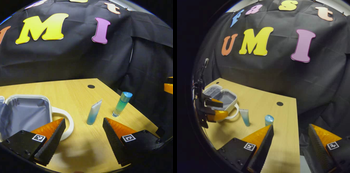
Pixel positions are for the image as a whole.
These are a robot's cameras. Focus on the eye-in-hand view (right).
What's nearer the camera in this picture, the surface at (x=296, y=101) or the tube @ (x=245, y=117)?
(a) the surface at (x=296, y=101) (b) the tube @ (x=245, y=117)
(b) the tube @ (x=245, y=117)
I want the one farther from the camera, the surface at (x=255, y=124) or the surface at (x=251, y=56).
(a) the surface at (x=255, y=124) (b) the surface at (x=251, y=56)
(b) the surface at (x=251, y=56)
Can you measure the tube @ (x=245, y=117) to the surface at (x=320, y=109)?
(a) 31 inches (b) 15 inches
(a) 31 inches
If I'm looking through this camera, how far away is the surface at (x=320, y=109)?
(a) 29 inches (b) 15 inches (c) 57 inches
(a) 29 inches
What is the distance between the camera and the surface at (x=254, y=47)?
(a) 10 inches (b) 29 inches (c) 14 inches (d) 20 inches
(b) 29 inches
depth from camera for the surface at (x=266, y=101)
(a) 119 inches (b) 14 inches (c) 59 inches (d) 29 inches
(d) 29 inches
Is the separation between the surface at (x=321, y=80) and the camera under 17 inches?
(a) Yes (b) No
(b) No
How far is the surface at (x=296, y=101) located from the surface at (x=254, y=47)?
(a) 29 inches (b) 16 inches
(a) 29 inches
